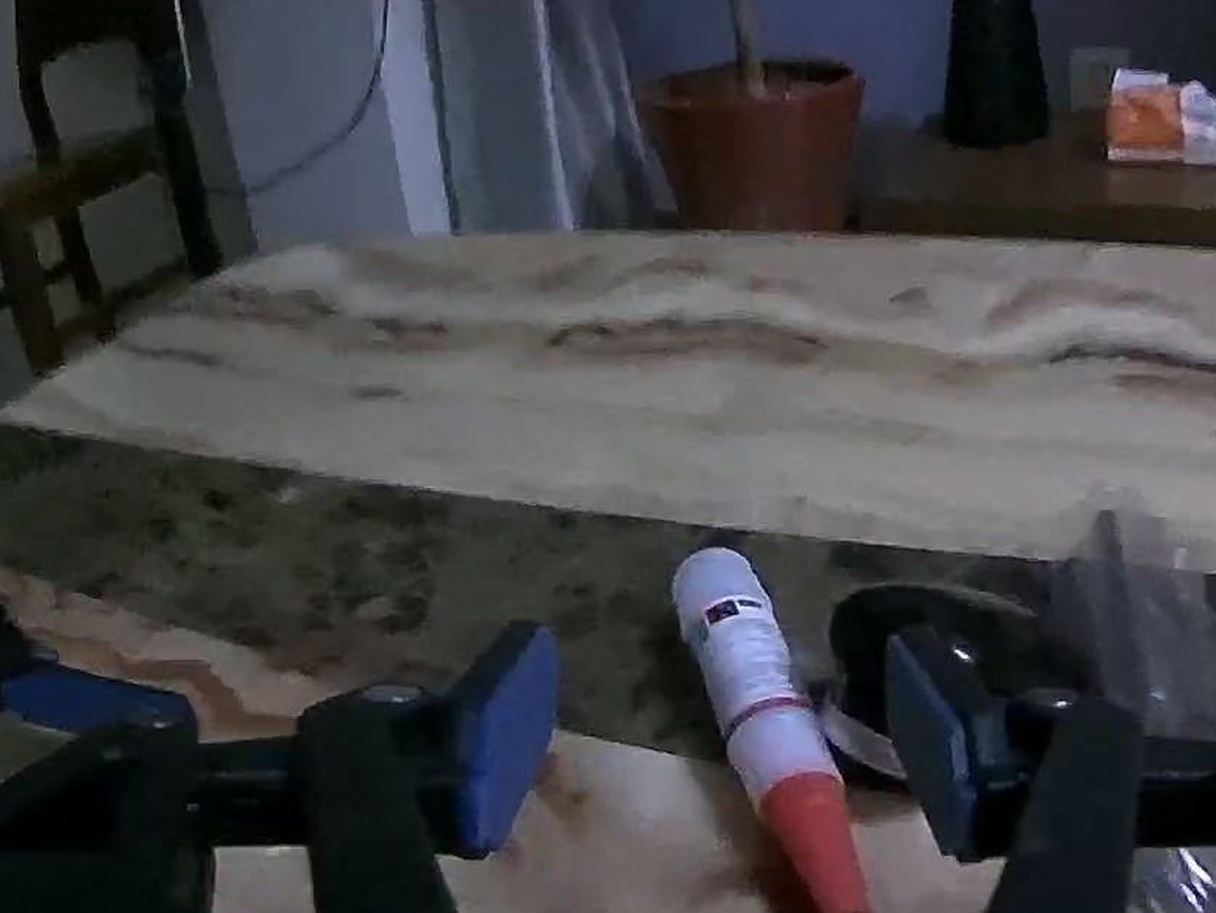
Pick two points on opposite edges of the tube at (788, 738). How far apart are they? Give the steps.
True size ≈ 2.3 cm
Opposite edges: (730, 763), (820, 726)
Size in the image = √((820 − 730)² + (763 − 726)²) = 97 px
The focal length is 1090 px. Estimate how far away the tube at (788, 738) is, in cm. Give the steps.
Distance = focal length × true size ÷ size in the image = 1090 × 2.3 ÷ 97 = 25.8 cm
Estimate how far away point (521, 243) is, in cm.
67.3
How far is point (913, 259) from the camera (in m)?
0.569
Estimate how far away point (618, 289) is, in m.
0.575
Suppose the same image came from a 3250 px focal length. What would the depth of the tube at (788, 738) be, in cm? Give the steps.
Distance = focal length × true size ÷ size in the image = 3250 × 2.3 ÷ 97 = 77.1 cm
